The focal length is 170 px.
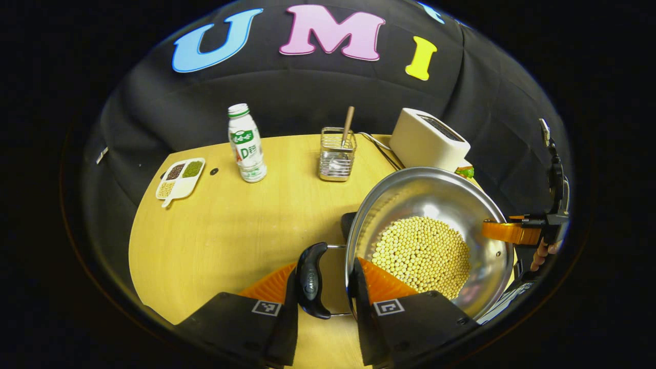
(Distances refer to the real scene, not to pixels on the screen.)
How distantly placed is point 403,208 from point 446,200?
0.279ft

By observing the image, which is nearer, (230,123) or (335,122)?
(230,123)

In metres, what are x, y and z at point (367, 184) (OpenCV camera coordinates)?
(0.095, -0.009, 0.375)

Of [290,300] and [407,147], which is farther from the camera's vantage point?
[407,147]

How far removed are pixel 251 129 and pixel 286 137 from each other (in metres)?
0.250

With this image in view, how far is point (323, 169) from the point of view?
0.357 m

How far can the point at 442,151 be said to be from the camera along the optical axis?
0.289 m

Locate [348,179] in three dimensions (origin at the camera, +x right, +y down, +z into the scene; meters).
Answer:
(0.051, -0.021, 0.383)

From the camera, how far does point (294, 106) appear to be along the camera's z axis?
52.1cm

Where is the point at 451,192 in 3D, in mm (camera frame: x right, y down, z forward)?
(196, 9, 205)

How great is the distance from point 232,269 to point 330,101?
0.634 meters

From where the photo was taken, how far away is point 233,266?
21.8 cm

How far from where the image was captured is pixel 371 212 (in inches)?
6.96

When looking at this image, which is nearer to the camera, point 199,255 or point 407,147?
point 199,255

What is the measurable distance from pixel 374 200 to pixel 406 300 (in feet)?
0.399

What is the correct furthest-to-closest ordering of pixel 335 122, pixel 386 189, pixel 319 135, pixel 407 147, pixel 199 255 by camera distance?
1. pixel 335 122
2. pixel 319 135
3. pixel 407 147
4. pixel 199 255
5. pixel 386 189

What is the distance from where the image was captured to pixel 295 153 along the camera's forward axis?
447 millimetres

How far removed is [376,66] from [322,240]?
64.6 cm

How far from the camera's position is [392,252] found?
188 mm

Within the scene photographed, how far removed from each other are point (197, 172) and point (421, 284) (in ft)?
1.769

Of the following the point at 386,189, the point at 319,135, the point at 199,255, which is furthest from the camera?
the point at 319,135

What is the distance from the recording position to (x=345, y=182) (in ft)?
1.233

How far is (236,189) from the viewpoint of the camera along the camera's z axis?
1.110ft
